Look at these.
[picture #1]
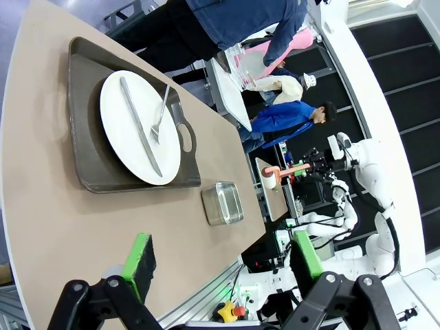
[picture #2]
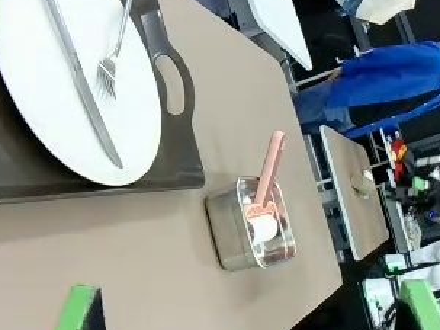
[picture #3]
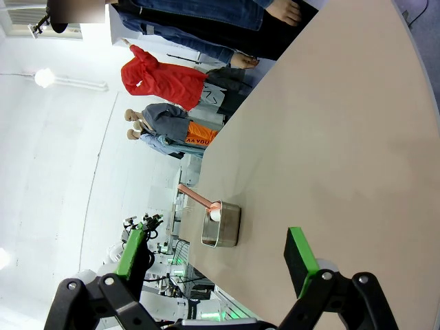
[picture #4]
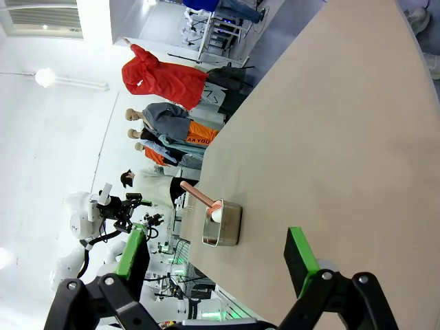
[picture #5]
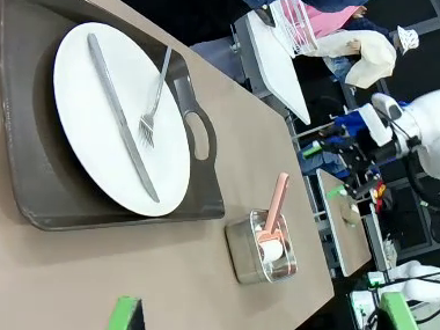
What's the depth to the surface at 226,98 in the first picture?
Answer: roughly 1.45 m
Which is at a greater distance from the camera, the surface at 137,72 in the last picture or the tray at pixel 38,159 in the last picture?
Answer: the surface at 137,72 in the last picture
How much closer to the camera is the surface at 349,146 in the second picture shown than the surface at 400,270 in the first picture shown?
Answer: 0.94 m
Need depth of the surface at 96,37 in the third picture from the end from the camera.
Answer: roughly 3.29 m
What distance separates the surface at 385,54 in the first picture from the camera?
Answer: roughly 3.91 m
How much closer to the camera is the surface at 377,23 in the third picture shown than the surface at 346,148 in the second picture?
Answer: 2.35 m
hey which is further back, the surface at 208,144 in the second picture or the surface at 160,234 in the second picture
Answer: the surface at 208,144 in the second picture
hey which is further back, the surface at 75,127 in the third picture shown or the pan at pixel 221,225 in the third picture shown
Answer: the surface at 75,127 in the third picture shown
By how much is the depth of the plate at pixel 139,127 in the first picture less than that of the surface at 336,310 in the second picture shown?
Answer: 1.55 m
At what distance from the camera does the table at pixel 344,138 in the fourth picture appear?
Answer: roughly 0.31 m
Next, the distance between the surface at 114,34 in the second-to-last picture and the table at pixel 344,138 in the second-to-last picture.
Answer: roughly 4.12 m
